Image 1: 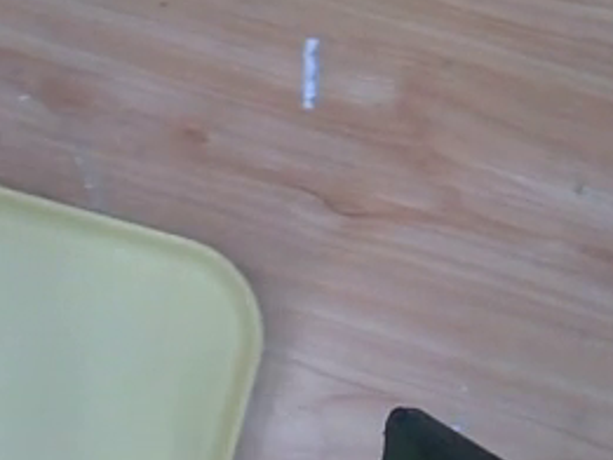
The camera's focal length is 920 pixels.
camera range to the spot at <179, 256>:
32.1 cm
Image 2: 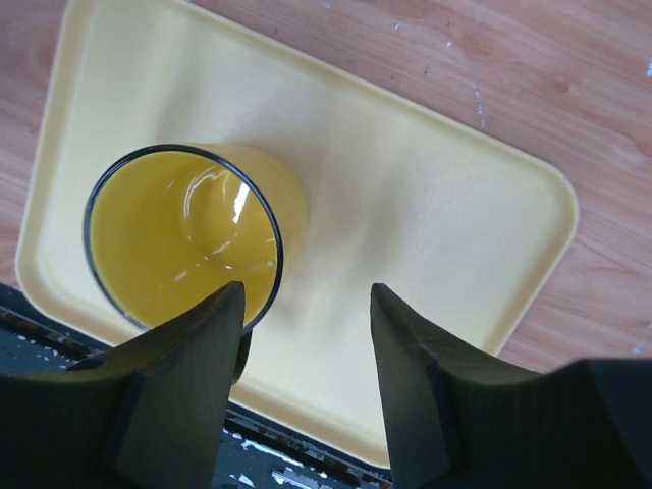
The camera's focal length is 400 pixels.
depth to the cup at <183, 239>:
23.4 cm
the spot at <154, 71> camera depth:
22.9 cm
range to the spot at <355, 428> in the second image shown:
27.6 cm
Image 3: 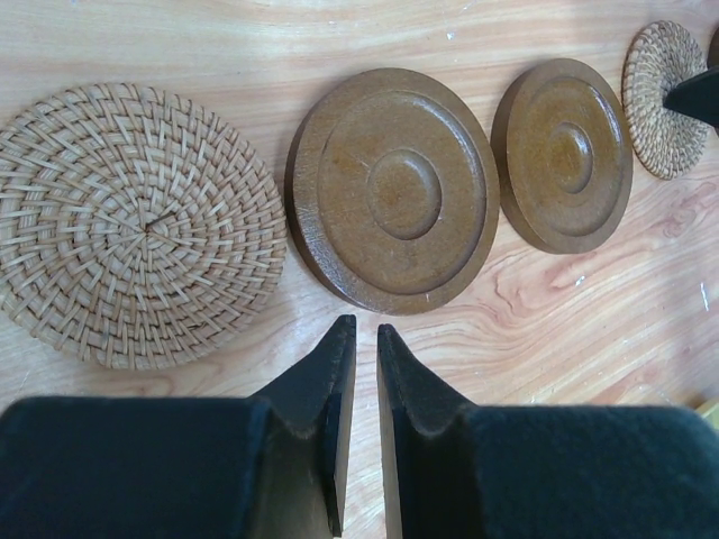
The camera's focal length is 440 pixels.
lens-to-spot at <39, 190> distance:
13.7 cm
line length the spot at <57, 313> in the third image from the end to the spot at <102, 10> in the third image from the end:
11.2 cm
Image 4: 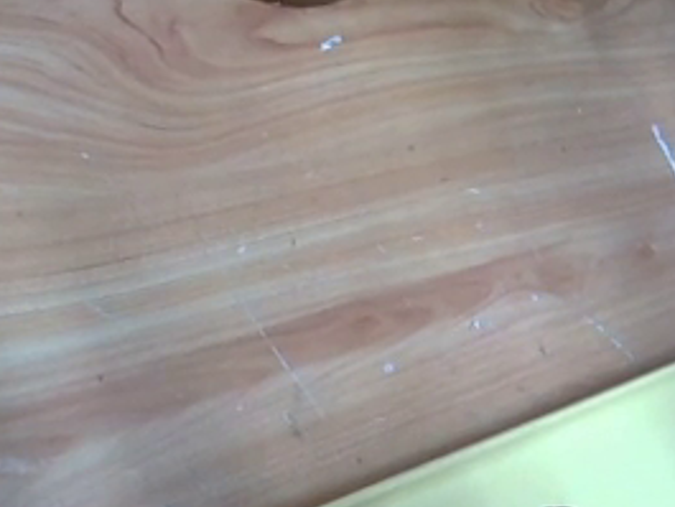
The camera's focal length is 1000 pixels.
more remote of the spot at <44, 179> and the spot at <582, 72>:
The spot at <582, 72>
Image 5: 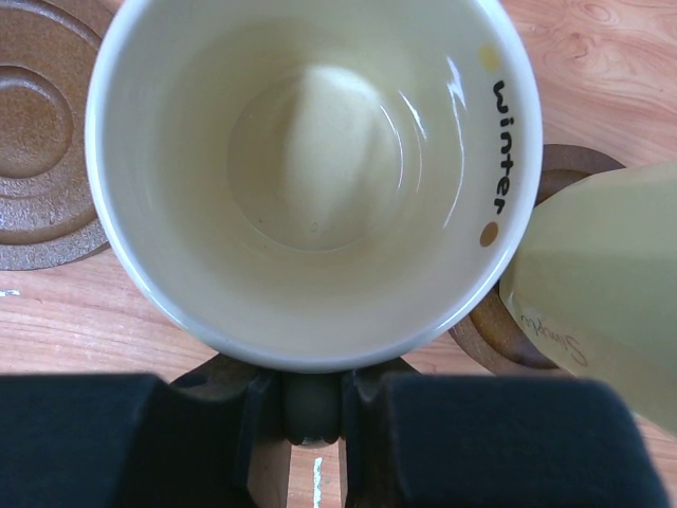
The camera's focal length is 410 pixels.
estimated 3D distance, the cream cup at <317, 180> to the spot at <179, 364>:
9.9 cm
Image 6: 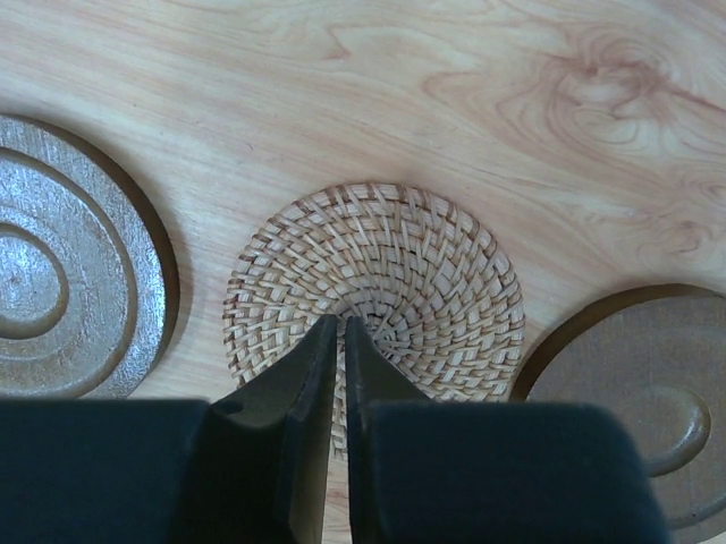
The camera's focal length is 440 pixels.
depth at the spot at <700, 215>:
14.9 cm
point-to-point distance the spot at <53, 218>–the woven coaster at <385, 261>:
10.8 cm
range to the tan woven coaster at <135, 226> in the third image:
15.0 cm
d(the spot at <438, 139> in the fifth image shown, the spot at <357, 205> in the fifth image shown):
4.8 cm
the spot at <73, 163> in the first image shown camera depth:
32.4 cm
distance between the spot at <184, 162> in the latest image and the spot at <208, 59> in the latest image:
3.3 cm
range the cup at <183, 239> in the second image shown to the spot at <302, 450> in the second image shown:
18.1 cm
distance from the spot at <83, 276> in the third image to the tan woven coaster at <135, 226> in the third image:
2.3 cm
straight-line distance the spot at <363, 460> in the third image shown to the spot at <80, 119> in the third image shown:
17.7 cm
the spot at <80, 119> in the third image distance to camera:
14.3 cm
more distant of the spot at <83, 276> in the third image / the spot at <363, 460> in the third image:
The spot at <363, 460> in the third image
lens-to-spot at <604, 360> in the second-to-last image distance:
10.9 cm
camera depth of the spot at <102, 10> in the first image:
33.3 cm
